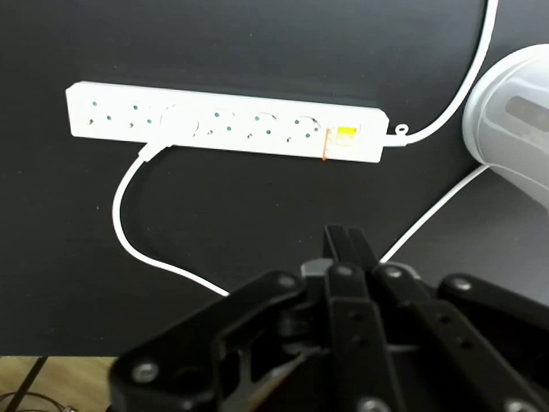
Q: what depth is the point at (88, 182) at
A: Somewhere near 49.4 centimetres.
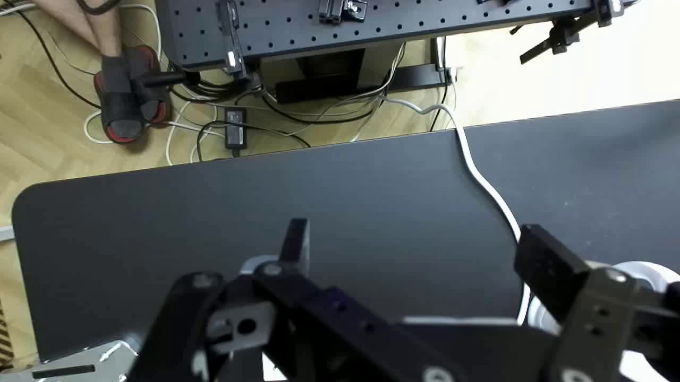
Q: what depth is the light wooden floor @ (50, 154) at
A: Somewhere near 138.1 centimetres.
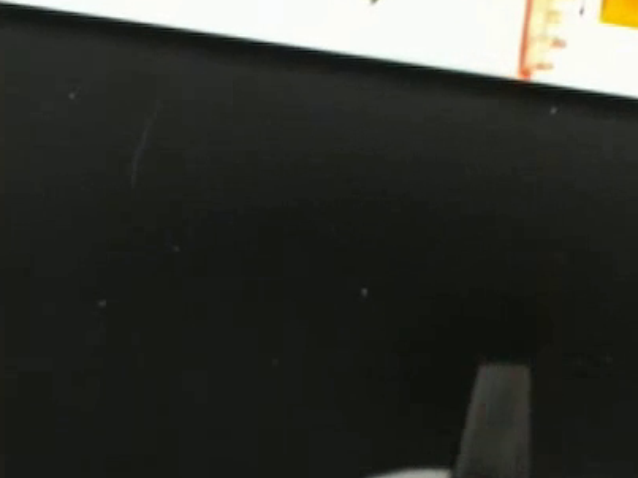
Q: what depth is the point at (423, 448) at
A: Somewhere near 33.5 centimetres.
